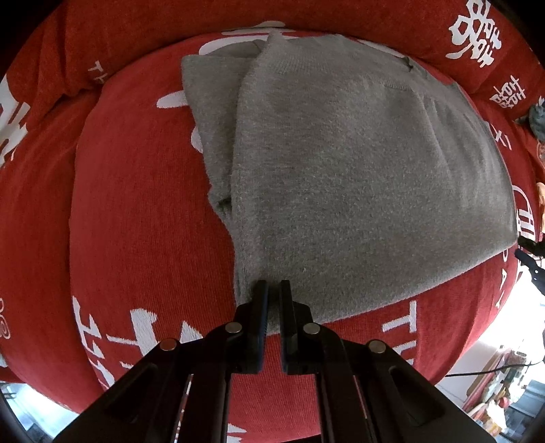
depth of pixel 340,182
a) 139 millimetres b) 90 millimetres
a

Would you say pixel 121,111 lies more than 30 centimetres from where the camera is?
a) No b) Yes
a

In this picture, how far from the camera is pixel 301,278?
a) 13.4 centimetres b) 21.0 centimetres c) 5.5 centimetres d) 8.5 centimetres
a

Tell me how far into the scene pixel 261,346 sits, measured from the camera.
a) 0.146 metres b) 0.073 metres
b

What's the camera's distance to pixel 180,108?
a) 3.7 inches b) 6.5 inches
b

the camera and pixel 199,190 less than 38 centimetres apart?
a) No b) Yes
b

